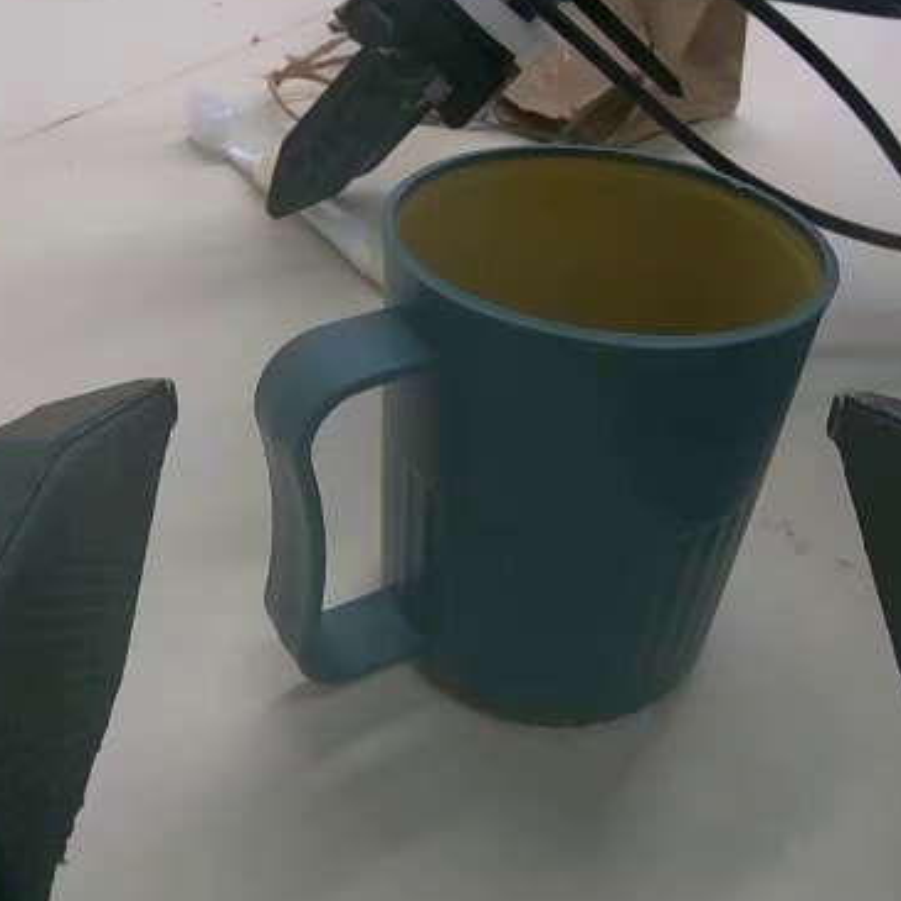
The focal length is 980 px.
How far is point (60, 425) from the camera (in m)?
0.079
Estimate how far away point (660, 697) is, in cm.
20.0
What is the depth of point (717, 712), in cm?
19.9
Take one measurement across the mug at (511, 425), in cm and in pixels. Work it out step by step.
True size ≈ 8.9 cm
Opposite edges: (290, 343), (748, 513)
Size in the image = √((748 − 290)² + (513 − 343)²) = 489 px
